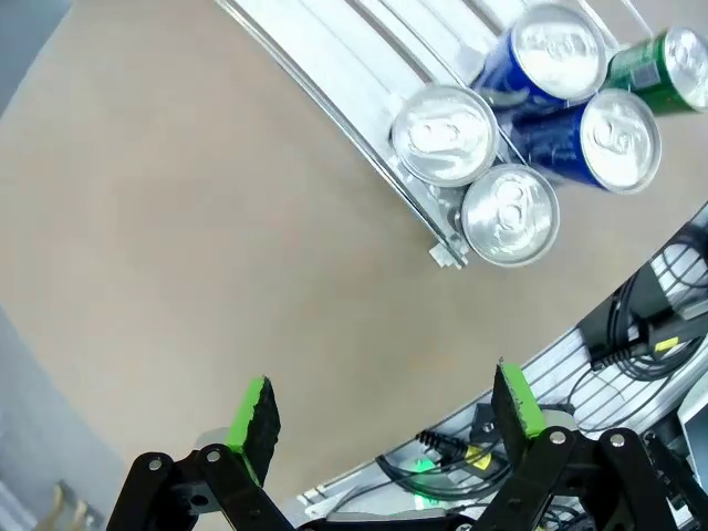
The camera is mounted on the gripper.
The distance from the camera to the spot at pixel (592, 379) is 19.1 inches.
From the camera's viewpoint, the closer of the spot at pixel (405, 396) and the spot at pixel (468, 56) is the spot at pixel (468, 56).
For the spot at pixel (356, 423) versus the spot at pixel (526, 258), the deeper object is the spot at pixel (356, 423).
Between the spot at pixel (263, 304) and the spot at pixel (420, 24), the lens is nearest to the spot at pixel (420, 24).
The segment joining the spot at pixel (405, 396) and the spot at pixel (526, 258) has a length of 8.3 inches.
